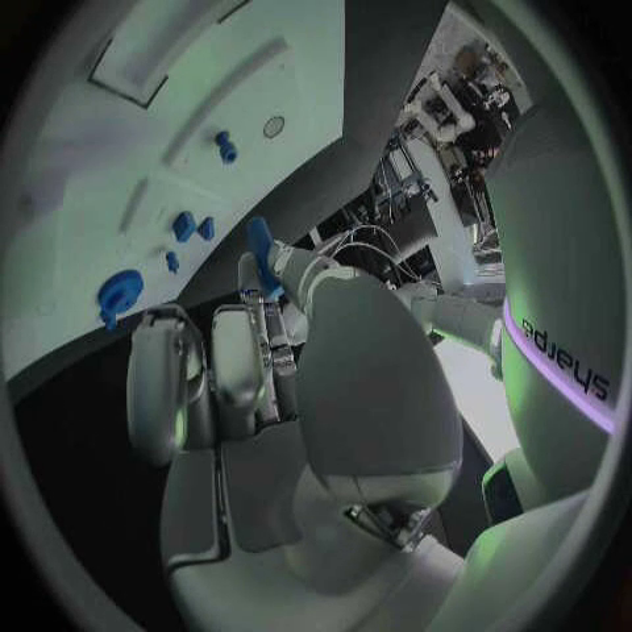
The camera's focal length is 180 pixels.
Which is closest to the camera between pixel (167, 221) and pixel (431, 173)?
pixel (167, 221)
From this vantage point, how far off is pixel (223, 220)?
21.8 centimeters
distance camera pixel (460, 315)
33.7 centimeters
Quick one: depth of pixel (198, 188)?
13.5 centimeters
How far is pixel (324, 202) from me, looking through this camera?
43.7 centimeters
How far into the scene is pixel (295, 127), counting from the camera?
14.7 centimeters
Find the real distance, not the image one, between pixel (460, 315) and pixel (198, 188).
51.4 centimeters
